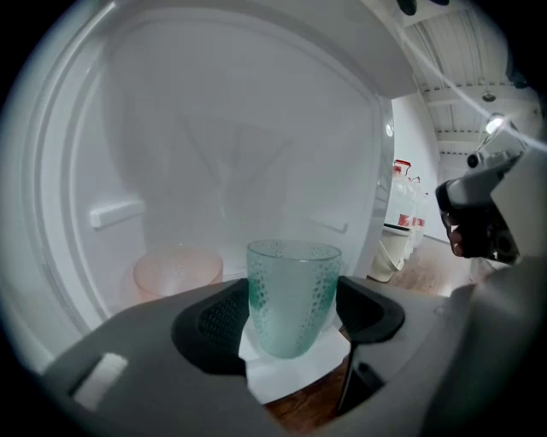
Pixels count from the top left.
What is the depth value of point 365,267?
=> 12.9 cm
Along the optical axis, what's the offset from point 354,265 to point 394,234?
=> 20.6 cm
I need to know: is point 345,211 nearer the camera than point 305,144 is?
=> yes
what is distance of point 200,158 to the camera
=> 17.2 cm
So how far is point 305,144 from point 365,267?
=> 21.1 cm
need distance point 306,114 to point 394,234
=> 42.8 cm
